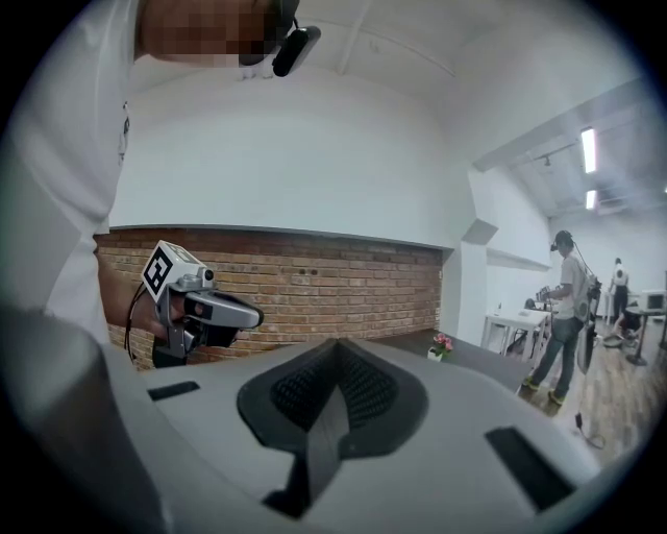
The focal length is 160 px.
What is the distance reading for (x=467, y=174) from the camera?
89.8 cm

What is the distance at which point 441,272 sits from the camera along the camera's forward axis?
1.182 meters

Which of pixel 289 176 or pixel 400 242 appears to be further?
pixel 400 242

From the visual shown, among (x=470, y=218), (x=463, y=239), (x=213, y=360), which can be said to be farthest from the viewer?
(x=463, y=239)

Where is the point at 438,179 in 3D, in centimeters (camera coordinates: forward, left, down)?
(106.5, -84.2, -68.4)

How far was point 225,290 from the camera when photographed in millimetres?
830

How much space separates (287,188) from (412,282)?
3.460ft

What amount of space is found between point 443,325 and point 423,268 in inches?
20.52

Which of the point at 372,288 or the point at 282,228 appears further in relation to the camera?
the point at 372,288

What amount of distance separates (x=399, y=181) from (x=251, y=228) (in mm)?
992

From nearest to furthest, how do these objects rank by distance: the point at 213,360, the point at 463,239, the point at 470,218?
the point at 213,360 < the point at 470,218 < the point at 463,239

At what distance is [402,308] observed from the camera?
1.078 metres

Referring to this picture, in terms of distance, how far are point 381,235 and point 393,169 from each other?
504 mm

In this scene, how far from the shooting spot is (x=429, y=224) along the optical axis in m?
1.011

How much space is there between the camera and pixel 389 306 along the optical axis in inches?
41.47

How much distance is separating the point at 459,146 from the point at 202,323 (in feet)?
6.110

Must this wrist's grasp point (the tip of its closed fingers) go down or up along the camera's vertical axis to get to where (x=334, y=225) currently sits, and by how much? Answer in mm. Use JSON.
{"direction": "up", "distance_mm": 261}

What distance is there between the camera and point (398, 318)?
1.066 meters

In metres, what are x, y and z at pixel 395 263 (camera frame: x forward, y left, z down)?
(1.080, -0.430, -0.001)

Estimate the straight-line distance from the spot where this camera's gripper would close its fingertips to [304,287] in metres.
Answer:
0.853

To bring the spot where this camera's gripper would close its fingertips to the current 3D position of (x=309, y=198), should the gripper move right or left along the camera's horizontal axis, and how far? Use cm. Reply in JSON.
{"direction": "left", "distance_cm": 13.8}

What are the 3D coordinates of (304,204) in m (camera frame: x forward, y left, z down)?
(0.824, 0.166, -0.321)

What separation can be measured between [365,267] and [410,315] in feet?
1.708

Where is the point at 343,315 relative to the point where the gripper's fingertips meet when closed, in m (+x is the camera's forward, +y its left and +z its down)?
(0.873, -0.060, 0.280)

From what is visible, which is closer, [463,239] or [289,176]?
[289,176]

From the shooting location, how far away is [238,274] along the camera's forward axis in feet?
2.797

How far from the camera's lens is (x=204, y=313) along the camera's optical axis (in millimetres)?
170
